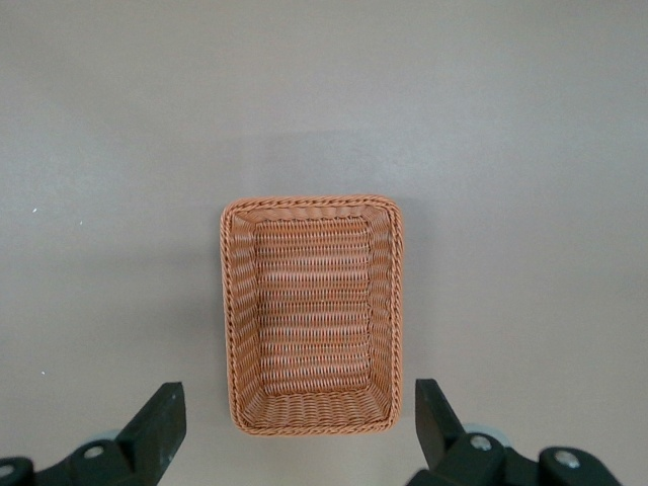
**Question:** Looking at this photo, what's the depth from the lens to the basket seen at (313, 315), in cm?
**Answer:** approximately 58.9 centimeters

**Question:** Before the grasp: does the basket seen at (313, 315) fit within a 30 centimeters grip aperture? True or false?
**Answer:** true

